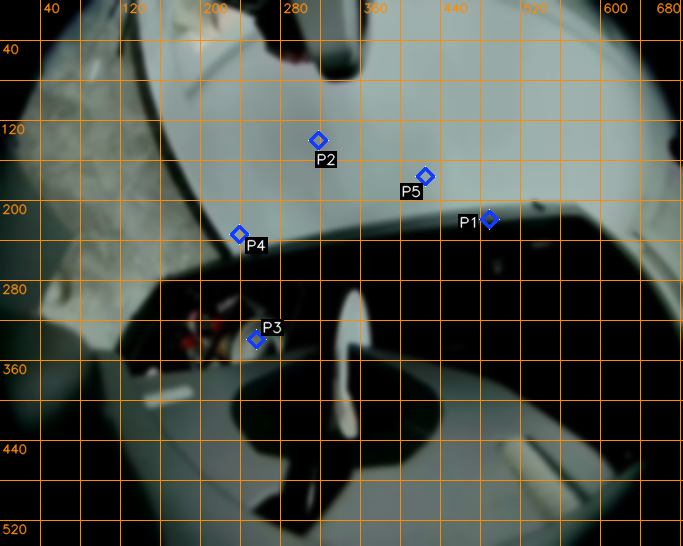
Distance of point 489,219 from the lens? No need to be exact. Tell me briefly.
I'd estimate 0.13 m.

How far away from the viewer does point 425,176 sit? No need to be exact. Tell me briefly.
0.34 m or so.

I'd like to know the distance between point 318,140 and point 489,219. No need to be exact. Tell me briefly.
~0.39 m

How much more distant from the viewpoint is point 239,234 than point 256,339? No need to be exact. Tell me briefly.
Something like 0.29 m.

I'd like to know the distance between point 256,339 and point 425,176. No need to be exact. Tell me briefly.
Around 0.52 m, point to point.

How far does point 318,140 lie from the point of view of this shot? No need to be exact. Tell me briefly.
Roughly 0.33 m.

